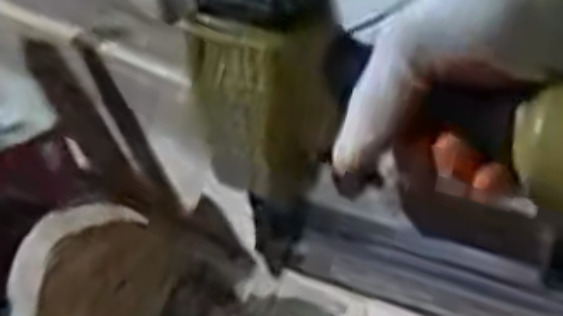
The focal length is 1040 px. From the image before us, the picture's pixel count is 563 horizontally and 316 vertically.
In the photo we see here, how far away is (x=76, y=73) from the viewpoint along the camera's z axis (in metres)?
0.77

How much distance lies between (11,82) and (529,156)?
0.53 meters

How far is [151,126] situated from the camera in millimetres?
709

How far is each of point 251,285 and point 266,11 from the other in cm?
26.4

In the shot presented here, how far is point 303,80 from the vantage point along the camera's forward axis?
1.547 feet

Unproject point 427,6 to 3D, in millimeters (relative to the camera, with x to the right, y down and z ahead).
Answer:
(60, -62, 422)

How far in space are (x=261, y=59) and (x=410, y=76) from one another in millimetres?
75

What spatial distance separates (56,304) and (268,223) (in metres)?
0.13

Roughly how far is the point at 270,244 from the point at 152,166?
19.0 centimetres

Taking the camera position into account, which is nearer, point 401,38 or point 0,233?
point 401,38

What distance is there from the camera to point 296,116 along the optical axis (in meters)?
0.47

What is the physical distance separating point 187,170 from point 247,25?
0.27 m

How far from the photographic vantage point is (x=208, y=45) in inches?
18.16

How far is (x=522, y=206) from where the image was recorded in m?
0.45

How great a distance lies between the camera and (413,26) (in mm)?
420

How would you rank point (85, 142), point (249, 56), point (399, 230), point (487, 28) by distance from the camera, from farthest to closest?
point (85, 142)
point (399, 230)
point (249, 56)
point (487, 28)

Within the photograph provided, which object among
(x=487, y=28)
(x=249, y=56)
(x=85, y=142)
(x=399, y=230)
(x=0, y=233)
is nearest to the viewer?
(x=487, y=28)

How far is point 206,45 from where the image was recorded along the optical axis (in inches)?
18.17

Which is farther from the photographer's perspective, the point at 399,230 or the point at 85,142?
the point at 85,142

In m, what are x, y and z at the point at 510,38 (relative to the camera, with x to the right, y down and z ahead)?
(0.091, -0.047, 0.409)

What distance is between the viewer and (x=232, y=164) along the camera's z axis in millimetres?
497

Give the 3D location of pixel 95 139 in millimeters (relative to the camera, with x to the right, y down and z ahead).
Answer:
(-137, -14, 780)
